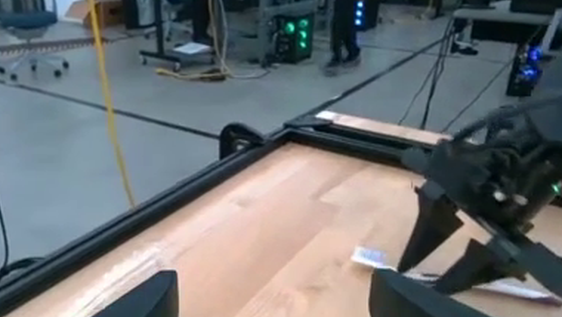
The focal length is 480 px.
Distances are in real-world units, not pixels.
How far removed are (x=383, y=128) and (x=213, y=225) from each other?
0.41 m

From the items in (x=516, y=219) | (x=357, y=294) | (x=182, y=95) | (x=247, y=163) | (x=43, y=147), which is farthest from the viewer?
(x=182, y=95)

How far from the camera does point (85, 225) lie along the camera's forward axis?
2105 millimetres

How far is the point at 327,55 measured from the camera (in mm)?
5583

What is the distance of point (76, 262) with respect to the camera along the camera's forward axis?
43.7 cm

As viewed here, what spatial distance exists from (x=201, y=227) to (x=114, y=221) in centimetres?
9.6

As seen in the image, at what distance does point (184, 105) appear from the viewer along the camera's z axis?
382.6cm

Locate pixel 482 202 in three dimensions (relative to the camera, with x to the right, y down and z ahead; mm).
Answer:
(151, 34, 378)

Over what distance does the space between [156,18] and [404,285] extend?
538.9 cm

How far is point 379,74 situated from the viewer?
4.84 m

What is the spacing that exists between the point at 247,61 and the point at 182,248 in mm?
4913

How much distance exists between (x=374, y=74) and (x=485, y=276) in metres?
4.58

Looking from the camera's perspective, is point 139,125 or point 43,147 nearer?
point 43,147

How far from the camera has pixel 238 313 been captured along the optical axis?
1.313 feet

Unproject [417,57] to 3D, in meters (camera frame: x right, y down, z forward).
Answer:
(1.468, -1.091, 5.537)

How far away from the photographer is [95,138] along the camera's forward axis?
123.15 inches

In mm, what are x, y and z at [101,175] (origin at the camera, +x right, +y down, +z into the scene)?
(-1019, 94, 2623)

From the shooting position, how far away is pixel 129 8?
6.03m

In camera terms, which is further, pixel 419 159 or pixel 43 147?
pixel 43 147

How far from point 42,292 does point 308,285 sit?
24.4cm

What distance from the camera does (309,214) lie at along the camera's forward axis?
1.856 ft

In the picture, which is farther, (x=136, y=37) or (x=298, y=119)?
(x=136, y=37)

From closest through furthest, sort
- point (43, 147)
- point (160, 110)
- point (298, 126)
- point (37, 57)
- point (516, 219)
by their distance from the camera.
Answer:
point (516, 219), point (298, 126), point (43, 147), point (160, 110), point (37, 57)
